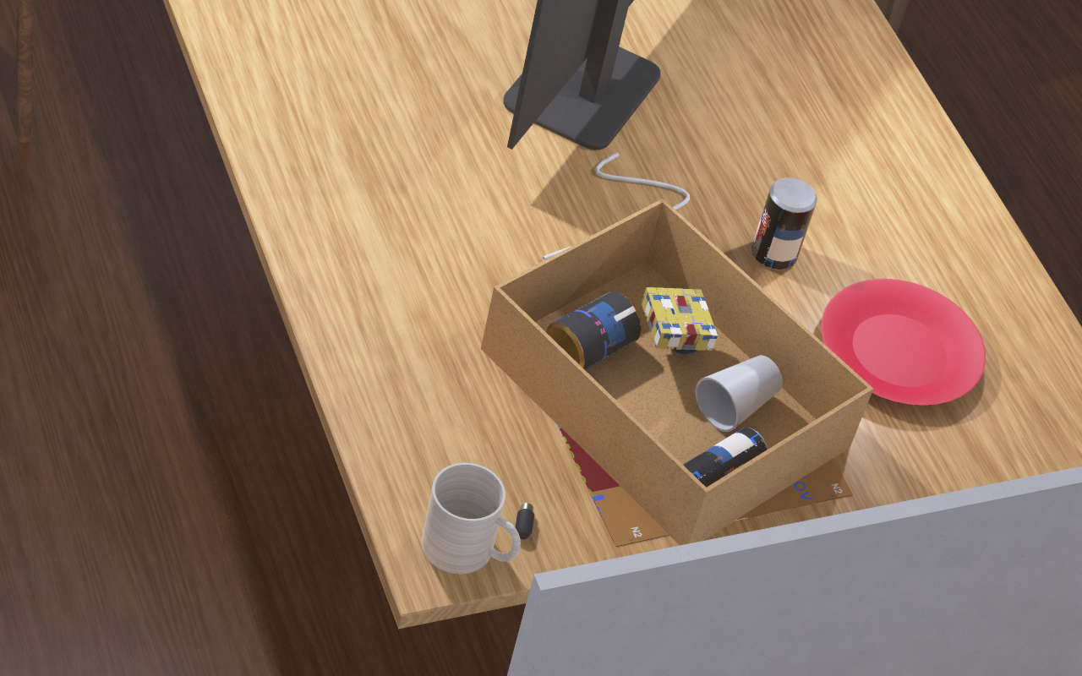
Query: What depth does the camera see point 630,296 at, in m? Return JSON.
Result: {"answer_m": 3.35}
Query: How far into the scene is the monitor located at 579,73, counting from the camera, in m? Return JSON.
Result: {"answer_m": 3.62}
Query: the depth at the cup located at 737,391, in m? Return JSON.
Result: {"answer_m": 3.16}
